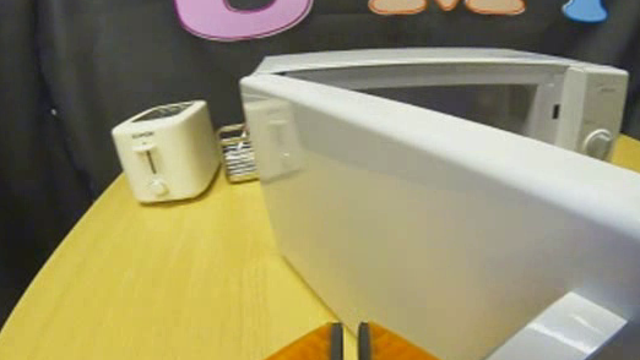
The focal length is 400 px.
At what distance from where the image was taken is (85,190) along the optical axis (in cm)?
80.7

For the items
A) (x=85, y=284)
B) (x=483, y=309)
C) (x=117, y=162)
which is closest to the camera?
(x=483, y=309)

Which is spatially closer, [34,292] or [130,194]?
[34,292]

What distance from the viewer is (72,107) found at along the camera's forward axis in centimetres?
71.2

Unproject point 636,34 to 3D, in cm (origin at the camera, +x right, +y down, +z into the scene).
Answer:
(79.9, -43.3, 68.9)

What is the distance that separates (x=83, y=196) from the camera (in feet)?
2.625

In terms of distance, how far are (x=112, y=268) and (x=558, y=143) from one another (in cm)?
56.3

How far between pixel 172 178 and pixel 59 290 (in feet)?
0.851

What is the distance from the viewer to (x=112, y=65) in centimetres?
69.6

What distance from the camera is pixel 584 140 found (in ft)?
1.230

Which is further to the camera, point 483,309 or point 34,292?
point 34,292

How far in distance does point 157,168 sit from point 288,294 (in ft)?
1.056

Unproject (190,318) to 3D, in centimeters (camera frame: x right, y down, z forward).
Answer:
(-12.3, 14.7, 33.2)

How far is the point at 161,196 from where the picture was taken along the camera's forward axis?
1.886 feet

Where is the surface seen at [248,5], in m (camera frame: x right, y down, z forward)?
(-0.144, -0.384, 0.683)

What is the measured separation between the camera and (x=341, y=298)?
0.282 meters

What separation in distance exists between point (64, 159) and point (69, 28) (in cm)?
32.2

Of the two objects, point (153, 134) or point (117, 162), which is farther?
point (117, 162)

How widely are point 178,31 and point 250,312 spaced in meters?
0.631

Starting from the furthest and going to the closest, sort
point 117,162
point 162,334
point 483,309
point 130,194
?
point 117,162 → point 130,194 → point 162,334 → point 483,309

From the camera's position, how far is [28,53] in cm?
59.4

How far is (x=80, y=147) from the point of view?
75.8 cm

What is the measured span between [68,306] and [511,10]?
3.240 ft
